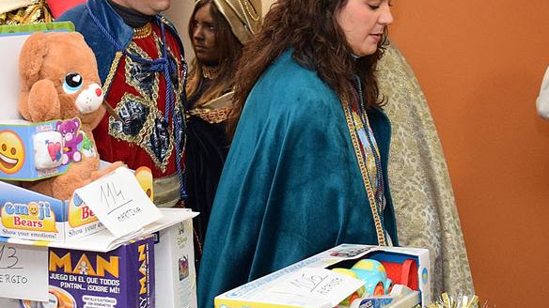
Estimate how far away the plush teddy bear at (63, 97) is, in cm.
181.2
